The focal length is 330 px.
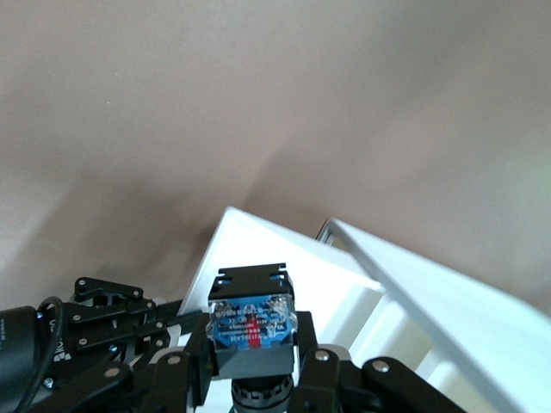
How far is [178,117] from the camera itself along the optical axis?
0.34 meters

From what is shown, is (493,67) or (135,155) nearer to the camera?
(135,155)

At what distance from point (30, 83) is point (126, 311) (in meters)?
0.24

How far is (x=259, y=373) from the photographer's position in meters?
0.14

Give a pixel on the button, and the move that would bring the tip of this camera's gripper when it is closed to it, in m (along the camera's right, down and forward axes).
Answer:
[250,323], offset (0.000, -0.014, -0.032)

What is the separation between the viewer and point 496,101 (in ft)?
1.31

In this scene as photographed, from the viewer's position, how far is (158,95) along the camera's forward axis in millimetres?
335

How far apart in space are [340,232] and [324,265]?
0.368ft

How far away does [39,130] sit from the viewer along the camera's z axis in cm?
32.5

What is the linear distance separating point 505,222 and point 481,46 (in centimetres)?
24.1

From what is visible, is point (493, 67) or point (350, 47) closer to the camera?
point (350, 47)

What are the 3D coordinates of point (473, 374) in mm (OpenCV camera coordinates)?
(112, 95, 188)

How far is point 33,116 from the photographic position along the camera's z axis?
1.052ft

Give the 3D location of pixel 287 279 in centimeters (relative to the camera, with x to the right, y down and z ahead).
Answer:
(0.4, 3.1, 14.4)

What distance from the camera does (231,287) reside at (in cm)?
14.0

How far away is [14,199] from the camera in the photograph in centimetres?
34.1

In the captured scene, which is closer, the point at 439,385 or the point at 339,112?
the point at 439,385

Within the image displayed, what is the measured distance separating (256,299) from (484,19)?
1.353 ft
